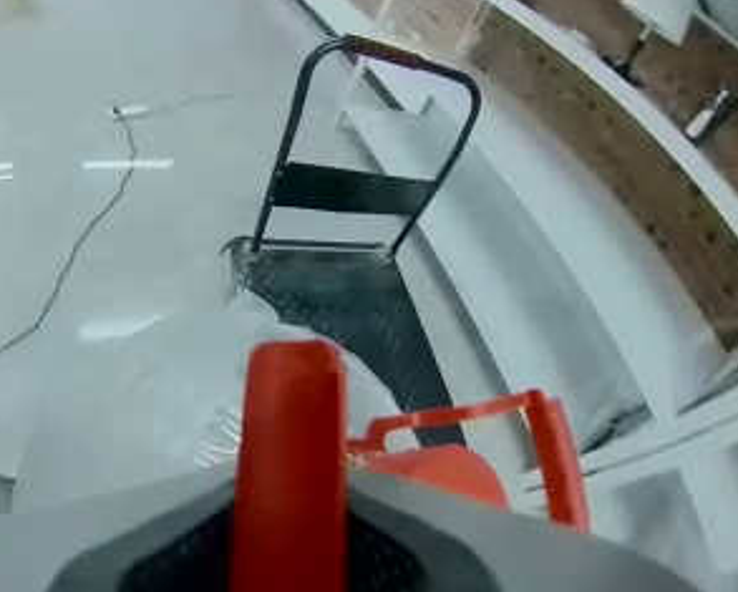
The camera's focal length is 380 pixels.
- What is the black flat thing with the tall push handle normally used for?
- Moving heavy goods around
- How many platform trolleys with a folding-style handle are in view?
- There is one platform trolley.
- At what distance from the camera does the cart at pixel (338, 290) appear? A rough figure will do. Write numbers in words.
- One hundred eighteen centimetres.
- Which is nearest the camera out of point (71, 195) and point (154, 102)?
- Point (71, 195).
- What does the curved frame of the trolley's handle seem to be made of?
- Dark painted metal
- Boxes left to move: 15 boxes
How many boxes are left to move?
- 15 boxes
